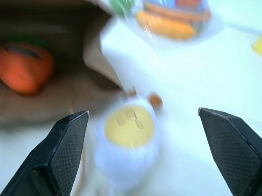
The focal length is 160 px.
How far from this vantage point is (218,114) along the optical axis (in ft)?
0.271

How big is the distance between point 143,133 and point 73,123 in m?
0.086

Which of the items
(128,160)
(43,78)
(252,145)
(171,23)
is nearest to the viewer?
(252,145)

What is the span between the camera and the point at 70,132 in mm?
75

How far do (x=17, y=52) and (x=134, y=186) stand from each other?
0.648 feet

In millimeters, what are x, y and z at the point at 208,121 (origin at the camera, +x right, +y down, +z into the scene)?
(46, 14, 92)

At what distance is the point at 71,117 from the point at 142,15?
37.2 cm

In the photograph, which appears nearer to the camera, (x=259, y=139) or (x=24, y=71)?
(x=259, y=139)

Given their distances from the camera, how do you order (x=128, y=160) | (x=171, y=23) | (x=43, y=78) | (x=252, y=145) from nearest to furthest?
(x=252, y=145)
(x=128, y=160)
(x=43, y=78)
(x=171, y=23)

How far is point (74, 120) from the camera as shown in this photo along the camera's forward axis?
0.080 meters

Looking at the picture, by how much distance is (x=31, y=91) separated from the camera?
194 millimetres

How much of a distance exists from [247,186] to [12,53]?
0.237m

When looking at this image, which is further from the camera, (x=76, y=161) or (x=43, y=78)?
(x=43, y=78)

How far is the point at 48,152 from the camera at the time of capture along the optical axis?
0.198 feet

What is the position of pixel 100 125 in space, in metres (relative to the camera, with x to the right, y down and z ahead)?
(-0.029, 0.028, 0.165)

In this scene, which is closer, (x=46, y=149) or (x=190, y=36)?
(x=46, y=149)

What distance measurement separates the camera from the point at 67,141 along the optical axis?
7.1 centimetres

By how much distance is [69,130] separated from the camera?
2.88 inches

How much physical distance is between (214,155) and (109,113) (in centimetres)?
10.9

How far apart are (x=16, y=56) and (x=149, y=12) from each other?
1.004 ft

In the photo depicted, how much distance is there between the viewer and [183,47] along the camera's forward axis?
1.171ft

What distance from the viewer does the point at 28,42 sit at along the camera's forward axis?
0.687 feet

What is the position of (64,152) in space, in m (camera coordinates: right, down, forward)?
(-0.027, 0.023, 0.067)
